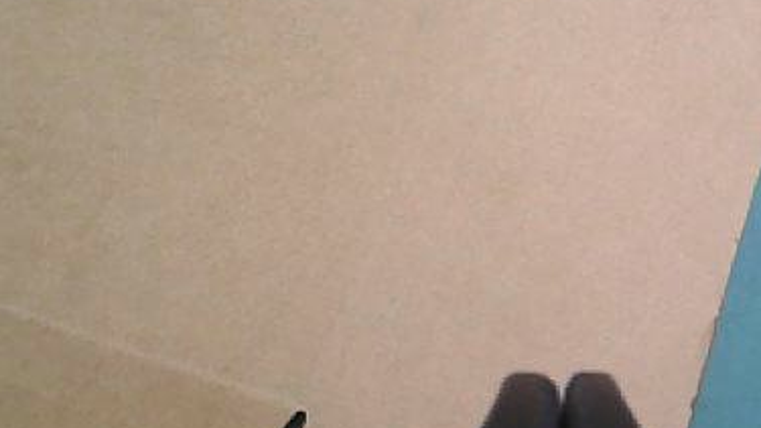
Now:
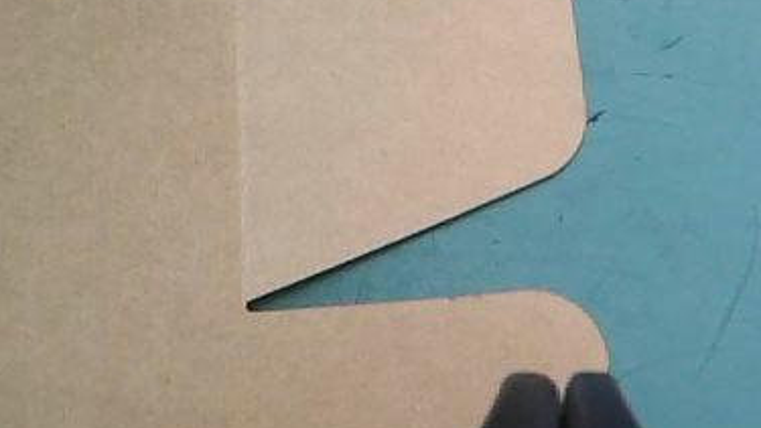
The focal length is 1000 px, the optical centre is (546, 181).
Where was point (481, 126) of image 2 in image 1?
[496, 293]
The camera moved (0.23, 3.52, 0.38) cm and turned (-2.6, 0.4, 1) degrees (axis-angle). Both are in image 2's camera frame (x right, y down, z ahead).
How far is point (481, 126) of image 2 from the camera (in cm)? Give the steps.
Match in image 1: (496, 293)
Lens distortion: small
Corrected for the turn = (496, 293) rotated by (2.6, -0.4, -1) degrees = (491, 248)
Parallax in y = 248 - 126 = 122 px
Pixels from centre = 248 - 181 = 67 px
Depth = (focal length * move down - pixels from centre * move ahead) / parallax = (1000 * 3.52 - 67 * 0.38) / 122 = (3520 - 25.46) / 122 = 3494.54 / 122 = 28.6 cm
